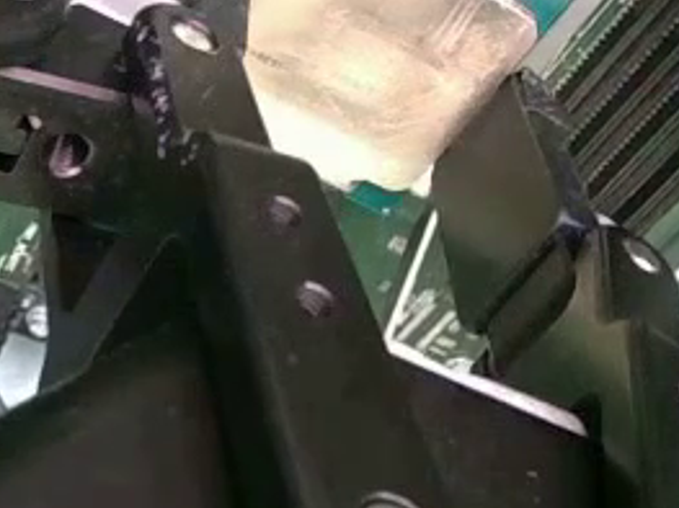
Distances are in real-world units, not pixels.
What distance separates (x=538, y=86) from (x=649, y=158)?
0.071 meters

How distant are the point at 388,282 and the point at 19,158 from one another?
0.143 meters

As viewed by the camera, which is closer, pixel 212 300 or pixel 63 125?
pixel 212 300

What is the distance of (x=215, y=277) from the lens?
0.264ft

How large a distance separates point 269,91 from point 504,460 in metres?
0.079

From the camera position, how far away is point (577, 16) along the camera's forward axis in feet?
0.625

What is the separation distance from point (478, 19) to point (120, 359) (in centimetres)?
8.5

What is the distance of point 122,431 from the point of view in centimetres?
7.0

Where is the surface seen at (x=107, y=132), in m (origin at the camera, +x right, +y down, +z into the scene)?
(-0.024, -0.013, 0.106)

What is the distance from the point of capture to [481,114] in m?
0.153

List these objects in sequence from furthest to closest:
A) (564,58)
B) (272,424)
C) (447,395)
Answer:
1. (564,58)
2. (447,395)
3. (272,424)

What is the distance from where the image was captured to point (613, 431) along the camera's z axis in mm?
94

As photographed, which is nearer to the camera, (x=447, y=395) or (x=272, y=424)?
(x=272, y=424)

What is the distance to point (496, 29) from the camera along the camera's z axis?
143 millimetres

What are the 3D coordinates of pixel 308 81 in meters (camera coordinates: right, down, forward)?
(-0.005, -0.025, 0.149)

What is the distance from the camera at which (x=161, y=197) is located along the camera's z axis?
96mm

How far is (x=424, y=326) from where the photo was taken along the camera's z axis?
24.9cm

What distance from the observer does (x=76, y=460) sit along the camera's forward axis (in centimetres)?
6.6

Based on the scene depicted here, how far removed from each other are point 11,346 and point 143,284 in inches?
7.50

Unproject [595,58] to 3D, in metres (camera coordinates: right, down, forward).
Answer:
(0.049, -0.038, 0.195)

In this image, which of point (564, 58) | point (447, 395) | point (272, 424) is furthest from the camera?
point (564, 58)

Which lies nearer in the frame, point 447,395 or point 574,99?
point 447,395
